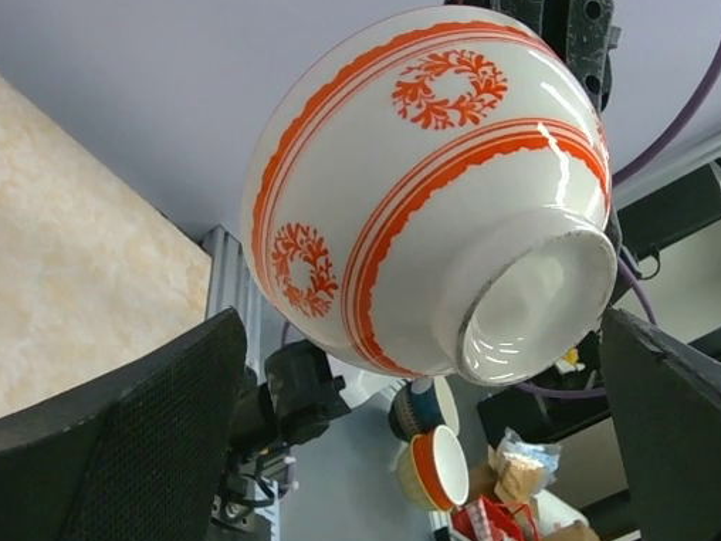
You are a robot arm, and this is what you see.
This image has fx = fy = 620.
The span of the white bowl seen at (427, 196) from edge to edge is 101 mm.
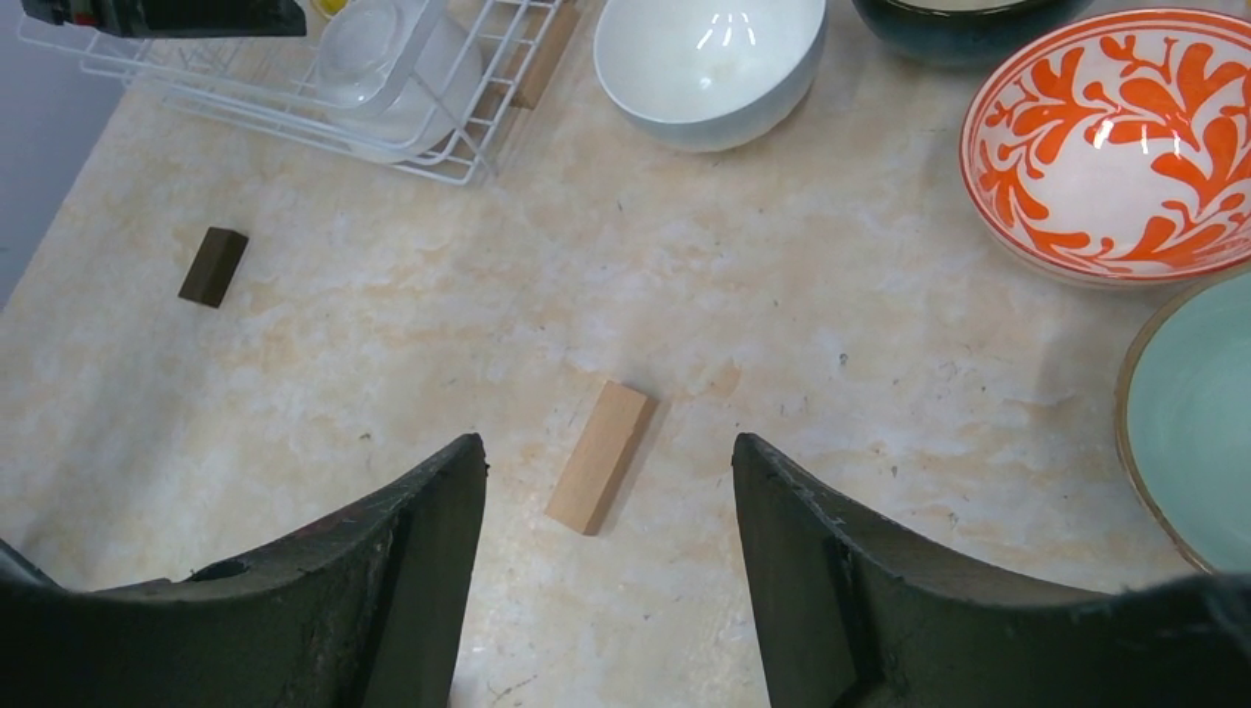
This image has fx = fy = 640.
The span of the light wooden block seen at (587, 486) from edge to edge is 28 mm.
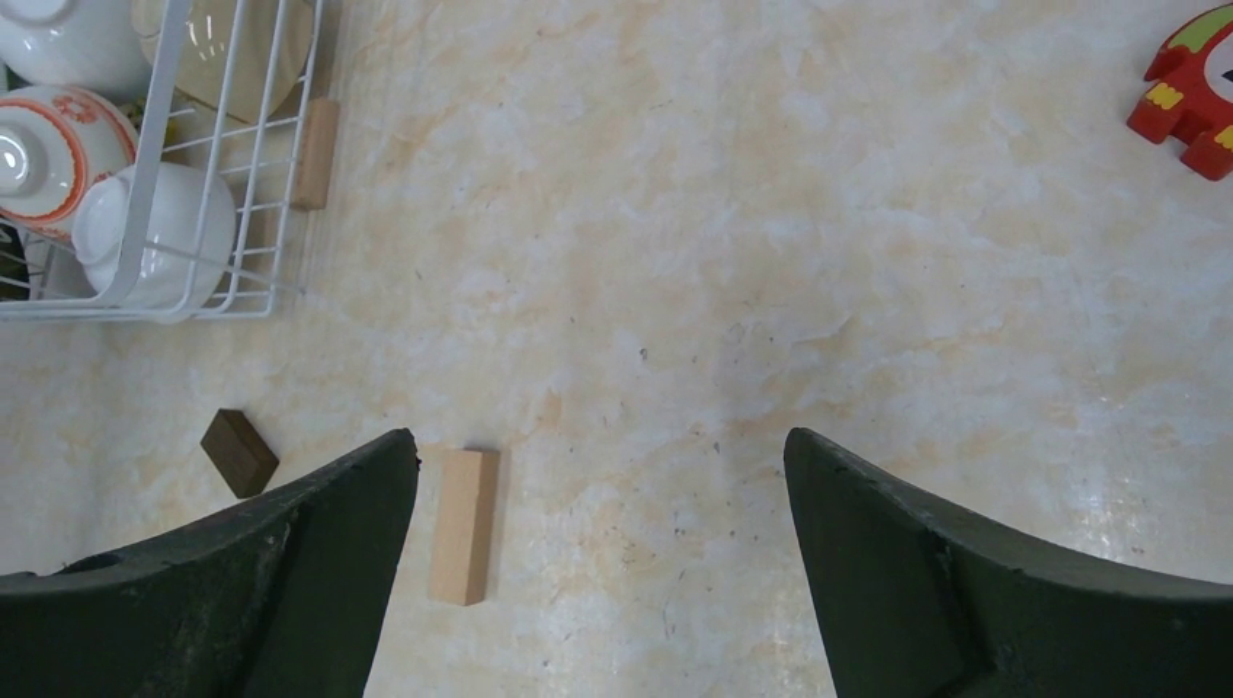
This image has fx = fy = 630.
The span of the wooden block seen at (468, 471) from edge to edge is 28 mm.
